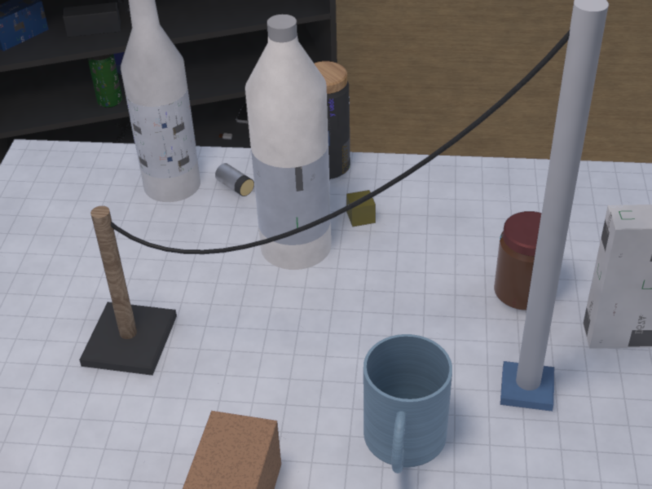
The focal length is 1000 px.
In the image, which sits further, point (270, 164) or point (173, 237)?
point (173, 237)

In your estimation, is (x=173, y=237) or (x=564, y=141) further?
(x=173, y=237)

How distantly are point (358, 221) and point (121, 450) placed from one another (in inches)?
16.58

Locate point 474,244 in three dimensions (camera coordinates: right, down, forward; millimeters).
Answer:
(183, 1, 1228)

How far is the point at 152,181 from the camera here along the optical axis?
128.8cm

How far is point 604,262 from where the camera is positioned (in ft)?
3.365

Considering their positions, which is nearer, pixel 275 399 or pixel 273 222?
pixel 275 399

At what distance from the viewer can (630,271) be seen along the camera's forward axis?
1.018 m

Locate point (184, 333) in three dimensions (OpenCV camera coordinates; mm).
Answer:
(-160, 101, 1130)

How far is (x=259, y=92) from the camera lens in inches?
41.49

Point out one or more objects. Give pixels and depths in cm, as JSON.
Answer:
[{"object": "battery", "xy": [235, 179], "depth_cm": 130.0}, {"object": "bottle", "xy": [289, 148], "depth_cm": 108.3}, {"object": "cube", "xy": [362, 211], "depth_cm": 124.6}, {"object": "mug", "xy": [403, 418], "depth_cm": 92.1}]

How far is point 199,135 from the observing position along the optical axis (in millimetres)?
2707

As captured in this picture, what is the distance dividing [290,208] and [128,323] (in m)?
0.223

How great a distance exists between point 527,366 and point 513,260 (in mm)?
134

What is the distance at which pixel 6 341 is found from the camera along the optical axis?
1129mm

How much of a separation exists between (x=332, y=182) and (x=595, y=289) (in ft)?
1.329

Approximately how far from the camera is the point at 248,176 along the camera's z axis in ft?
4.405

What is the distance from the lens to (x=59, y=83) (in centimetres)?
258.5
